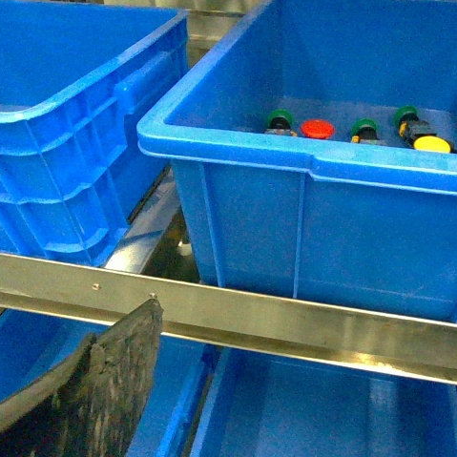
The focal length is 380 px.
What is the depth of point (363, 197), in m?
0.241
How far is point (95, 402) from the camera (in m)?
0.071
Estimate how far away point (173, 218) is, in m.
0.416
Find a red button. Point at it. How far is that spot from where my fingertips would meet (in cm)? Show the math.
Where the fingertips would meet: pixel (315, 313), depth ≈ 10.2 cm
Red button: pixel (317, 128), depth ≈ 54.3 cm
Ahead = object depth - fingertip depth = 54.3 - 10.2 = 44.1 cm
Right of the fingertips ≈ 4.2 cm
Down from the fingertips ≈ -17.1 cm
Distance = √(ahead² + right² + down²) = √(44.1² + 4.2² + (-17.1)²) = 47.5 cm
